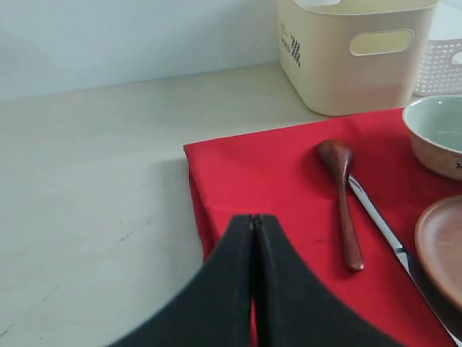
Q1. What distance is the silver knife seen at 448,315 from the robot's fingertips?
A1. Around 22.6 cm

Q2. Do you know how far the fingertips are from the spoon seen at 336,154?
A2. Around 31.8 cm

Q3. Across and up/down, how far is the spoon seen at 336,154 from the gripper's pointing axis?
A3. Right: 8.9 cm; down: 9.3 cm

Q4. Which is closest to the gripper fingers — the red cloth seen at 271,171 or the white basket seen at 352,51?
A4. The red cloth

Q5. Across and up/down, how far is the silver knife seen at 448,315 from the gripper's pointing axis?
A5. Right: 13.5 cm; down: 14.1 cm

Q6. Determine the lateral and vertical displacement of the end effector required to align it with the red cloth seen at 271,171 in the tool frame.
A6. Right: 1.8 cm; down: 10.9 cm

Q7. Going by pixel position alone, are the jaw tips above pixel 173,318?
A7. Yes

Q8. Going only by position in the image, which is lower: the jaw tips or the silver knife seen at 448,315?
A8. The silver knife seen at 448,315

